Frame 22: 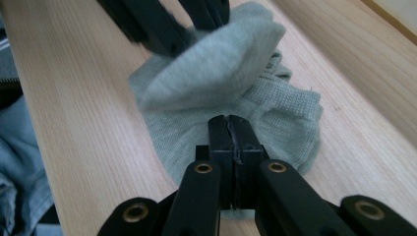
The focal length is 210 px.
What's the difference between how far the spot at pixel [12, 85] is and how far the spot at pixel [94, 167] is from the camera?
Around 0.103 meters.
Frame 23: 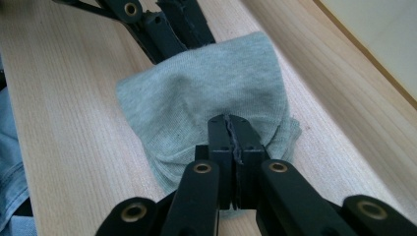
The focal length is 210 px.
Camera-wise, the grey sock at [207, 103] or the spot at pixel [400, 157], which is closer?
The grey sock at [207, 103].
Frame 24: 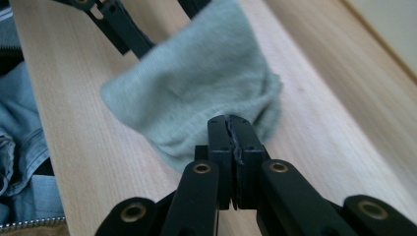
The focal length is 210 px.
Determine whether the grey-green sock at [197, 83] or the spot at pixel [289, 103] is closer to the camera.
The grey-green sock at [197, 83].
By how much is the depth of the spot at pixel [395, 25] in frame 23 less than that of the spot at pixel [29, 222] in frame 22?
0.047 meters.
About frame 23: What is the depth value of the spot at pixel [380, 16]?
Around 0.112 meters.
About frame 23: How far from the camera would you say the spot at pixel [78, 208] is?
Around 0.117 meters.
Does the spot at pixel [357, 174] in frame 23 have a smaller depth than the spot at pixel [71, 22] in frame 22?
Yes.
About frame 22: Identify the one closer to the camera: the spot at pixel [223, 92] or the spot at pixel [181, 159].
The spot at pixel [223, 92].
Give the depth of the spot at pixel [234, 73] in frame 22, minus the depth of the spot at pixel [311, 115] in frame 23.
-0.060 meters.
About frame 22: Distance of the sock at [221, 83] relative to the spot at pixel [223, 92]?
Around 0.008 meters.
